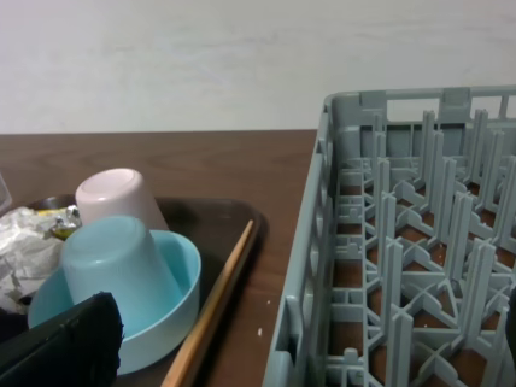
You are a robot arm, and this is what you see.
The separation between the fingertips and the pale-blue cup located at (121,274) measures 0.192 m.
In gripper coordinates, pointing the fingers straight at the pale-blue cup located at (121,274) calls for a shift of 0.117 m to the left and 0.084 m down.
